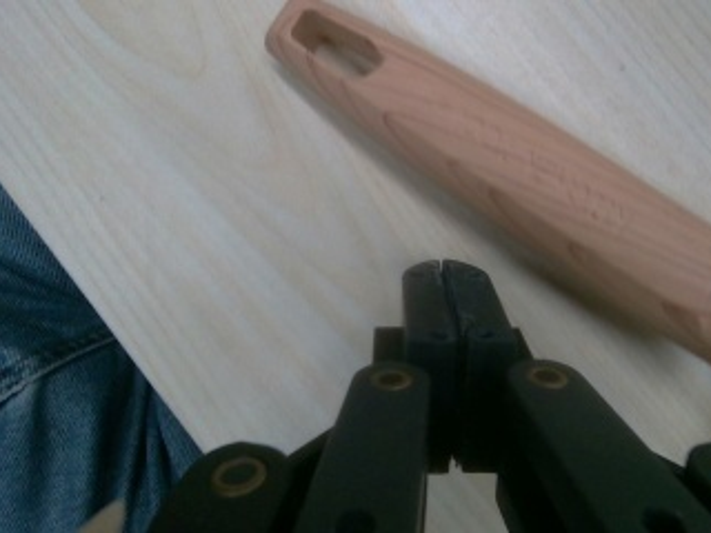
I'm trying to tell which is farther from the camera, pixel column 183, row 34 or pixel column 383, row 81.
pixel column 183, row 34
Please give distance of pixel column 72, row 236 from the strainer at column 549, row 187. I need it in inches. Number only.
4.8
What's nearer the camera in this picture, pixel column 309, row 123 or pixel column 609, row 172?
pixel column 609, row 172
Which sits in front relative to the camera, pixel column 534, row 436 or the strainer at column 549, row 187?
pixel column 534, row 436
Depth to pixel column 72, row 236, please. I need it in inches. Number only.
5.3
